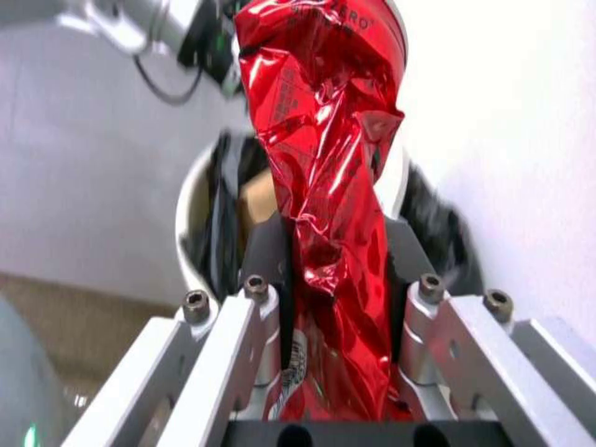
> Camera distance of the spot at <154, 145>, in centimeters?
That's 50.0 centimeters.
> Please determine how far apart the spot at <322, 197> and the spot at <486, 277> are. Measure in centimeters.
Approximately 22.8 centimeters.
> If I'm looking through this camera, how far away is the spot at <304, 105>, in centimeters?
Around 9.2 centimeters.
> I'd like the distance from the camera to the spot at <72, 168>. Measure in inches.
Depth: 20.4 inches.
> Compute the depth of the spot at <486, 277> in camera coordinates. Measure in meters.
Depth: 0.257 meters.
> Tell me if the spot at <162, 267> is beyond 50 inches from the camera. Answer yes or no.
no
